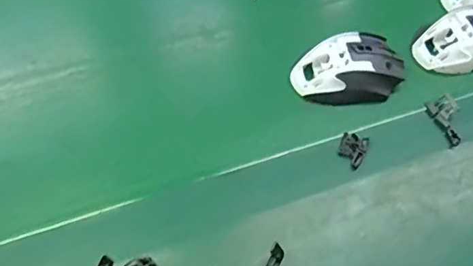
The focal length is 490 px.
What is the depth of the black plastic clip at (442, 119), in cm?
48.8
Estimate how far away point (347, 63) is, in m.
0.48
